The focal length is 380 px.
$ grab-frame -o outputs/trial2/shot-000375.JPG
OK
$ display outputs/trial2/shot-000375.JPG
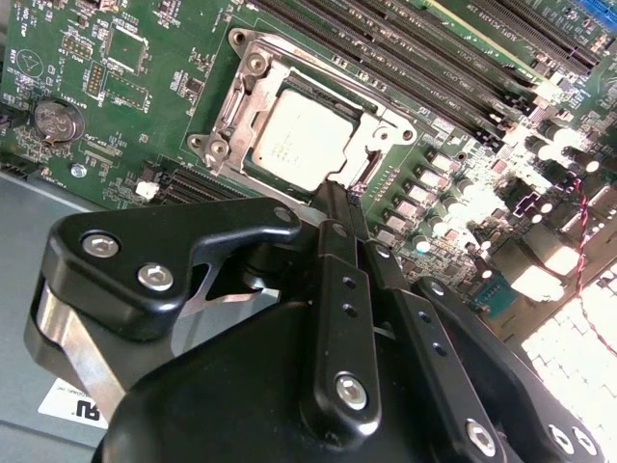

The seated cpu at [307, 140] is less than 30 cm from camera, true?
Yes
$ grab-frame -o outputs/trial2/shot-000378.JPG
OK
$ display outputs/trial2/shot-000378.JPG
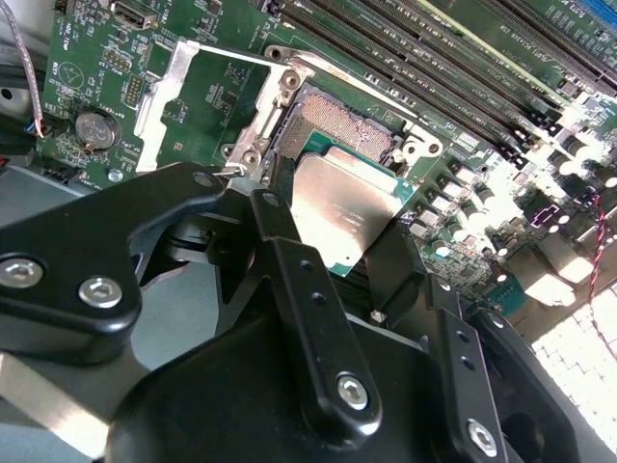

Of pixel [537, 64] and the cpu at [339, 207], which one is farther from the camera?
Pixel [537, 64]
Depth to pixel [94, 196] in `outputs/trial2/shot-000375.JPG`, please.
~21.7 cm
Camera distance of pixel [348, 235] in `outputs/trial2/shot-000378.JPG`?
~15.5 cm
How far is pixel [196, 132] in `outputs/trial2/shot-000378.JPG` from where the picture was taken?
~20.2 cm
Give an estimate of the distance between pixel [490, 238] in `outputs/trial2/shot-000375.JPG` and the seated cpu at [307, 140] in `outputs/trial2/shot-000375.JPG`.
~12.3 cm
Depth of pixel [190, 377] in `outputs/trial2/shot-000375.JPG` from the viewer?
~6.2 cm
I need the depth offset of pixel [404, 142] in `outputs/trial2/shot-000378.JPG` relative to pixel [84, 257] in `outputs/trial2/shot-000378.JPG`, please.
~13.0 cm
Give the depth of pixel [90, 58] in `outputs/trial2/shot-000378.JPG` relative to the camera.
~18.3 cm
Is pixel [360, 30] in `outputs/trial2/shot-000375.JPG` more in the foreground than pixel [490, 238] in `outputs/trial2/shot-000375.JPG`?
Yes
